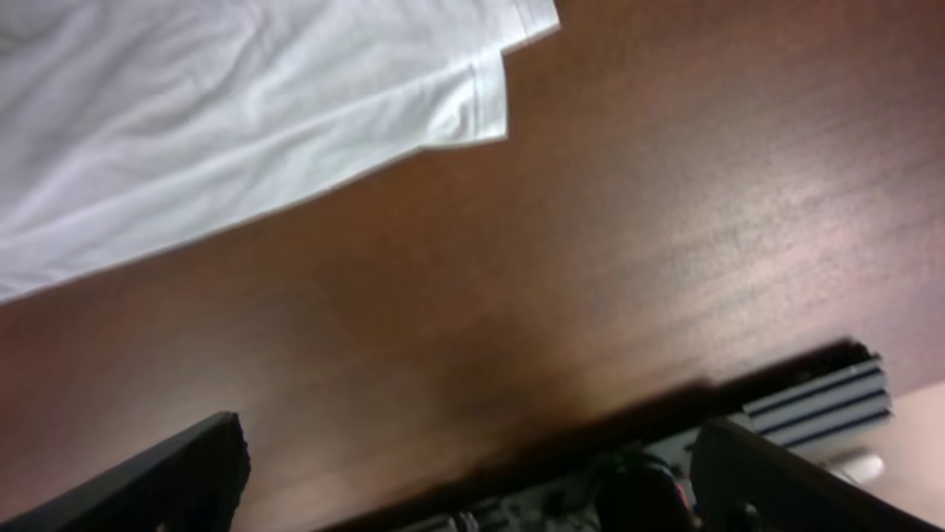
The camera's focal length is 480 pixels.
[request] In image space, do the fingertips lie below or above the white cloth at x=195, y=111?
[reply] below
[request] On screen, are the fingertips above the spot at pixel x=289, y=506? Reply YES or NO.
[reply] YES
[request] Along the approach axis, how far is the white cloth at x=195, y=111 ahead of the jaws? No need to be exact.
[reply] roughly 25 cm
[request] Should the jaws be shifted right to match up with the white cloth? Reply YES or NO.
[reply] NO
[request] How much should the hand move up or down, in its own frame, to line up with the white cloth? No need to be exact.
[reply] 3 cm up
